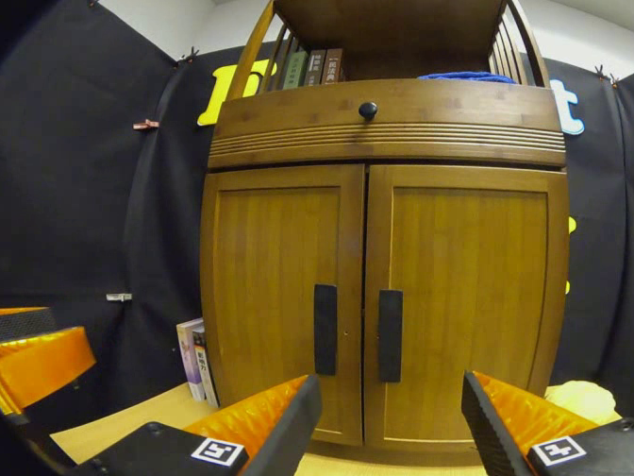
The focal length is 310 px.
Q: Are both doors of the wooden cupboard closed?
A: Yes, both are closed.
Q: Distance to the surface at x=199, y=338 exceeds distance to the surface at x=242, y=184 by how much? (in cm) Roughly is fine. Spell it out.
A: Seventeen centimetres
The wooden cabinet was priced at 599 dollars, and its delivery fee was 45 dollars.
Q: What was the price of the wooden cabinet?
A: 599 dollars.
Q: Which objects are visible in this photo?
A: A wooden cabinet, books, a blue item, black curtains, clips, decorative letters, a pale yellow object and gripper fingers.
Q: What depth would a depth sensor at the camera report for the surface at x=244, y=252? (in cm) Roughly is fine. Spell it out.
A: Forty-six centimetres
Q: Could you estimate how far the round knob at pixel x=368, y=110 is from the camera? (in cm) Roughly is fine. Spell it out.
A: Thirty-nine centimetres
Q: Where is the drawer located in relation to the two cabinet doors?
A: Directly above the doors.
